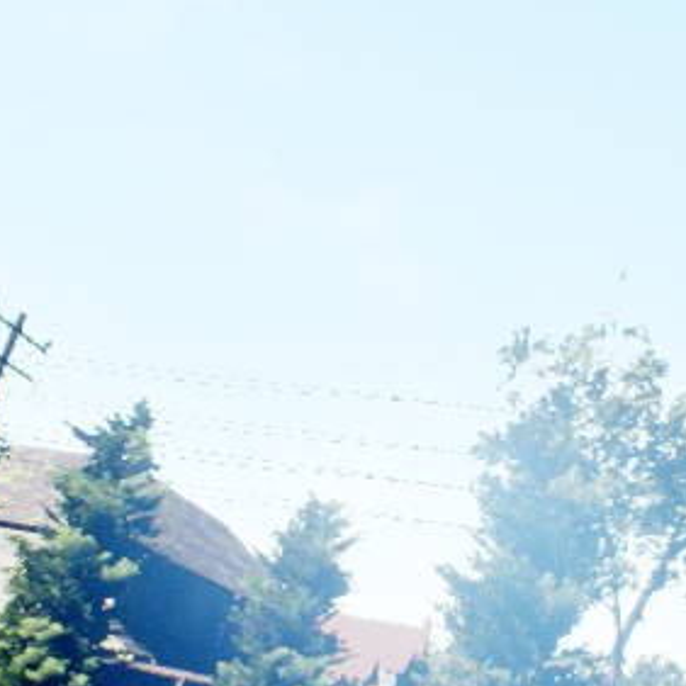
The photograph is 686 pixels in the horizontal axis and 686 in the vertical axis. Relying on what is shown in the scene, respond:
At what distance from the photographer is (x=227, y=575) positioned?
34.6 meters

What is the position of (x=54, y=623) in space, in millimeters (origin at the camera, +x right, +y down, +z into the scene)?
(-6294, 6472, 17920)

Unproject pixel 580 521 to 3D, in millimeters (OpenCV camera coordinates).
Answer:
(5493, 4238, 16944)

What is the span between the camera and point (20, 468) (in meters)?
34.8

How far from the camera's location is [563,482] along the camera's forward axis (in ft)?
53.7

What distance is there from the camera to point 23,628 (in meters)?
18.2

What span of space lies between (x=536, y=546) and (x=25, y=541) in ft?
38.4

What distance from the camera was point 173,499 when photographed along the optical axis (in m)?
37.3

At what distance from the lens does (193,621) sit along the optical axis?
3126 centimetres

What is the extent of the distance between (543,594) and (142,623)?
18.2 m

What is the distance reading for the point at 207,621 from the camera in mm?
32170

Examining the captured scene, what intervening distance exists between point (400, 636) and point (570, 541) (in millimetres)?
52304

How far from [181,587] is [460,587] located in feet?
56.9

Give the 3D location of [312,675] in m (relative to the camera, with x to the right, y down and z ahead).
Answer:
(-0.66, 7.56, 16.85)

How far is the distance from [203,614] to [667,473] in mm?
20222

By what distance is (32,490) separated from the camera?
32304mm

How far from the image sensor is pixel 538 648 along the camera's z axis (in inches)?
602

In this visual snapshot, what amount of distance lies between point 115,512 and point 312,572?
524cm
